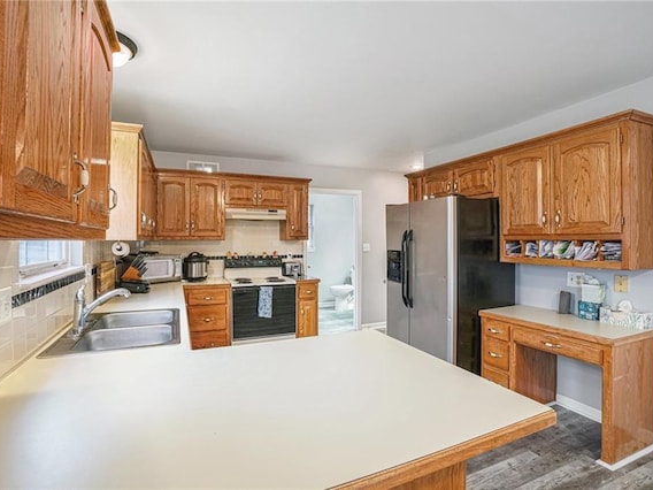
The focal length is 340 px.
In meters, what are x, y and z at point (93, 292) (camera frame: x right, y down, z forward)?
(-1.61, 0.33, 2.30)

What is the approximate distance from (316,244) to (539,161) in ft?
14.4

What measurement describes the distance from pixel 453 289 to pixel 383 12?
215 centimetres

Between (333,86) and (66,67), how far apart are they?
1.97 m

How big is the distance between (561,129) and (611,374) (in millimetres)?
1815

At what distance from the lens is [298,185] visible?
4407 mm

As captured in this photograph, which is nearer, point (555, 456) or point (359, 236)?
point (555, 456)

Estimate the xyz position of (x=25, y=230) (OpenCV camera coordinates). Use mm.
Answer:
(-507, -24, 558)

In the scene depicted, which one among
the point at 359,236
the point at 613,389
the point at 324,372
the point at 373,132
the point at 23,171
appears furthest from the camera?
the point at 359,236

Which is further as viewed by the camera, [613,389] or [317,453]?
[613,389]

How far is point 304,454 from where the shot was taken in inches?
28.7

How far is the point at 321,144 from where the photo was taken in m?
3.86

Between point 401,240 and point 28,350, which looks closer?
point 28,350

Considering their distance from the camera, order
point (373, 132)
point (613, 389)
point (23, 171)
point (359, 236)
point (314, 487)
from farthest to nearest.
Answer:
point (359, 236), point (373, 132), point (613, 389), point (314, 487), point (23, 171)

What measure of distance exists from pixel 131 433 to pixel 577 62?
2.91 metres

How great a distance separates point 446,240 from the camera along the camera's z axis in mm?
3019

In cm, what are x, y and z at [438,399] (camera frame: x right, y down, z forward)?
(33, 45, 102)

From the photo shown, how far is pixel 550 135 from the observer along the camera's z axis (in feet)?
8.66

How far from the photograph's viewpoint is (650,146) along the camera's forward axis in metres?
2.34

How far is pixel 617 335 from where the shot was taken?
219 centimetres

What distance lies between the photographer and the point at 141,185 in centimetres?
239

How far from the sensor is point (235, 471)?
67cm

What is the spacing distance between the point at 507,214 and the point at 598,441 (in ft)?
5.69
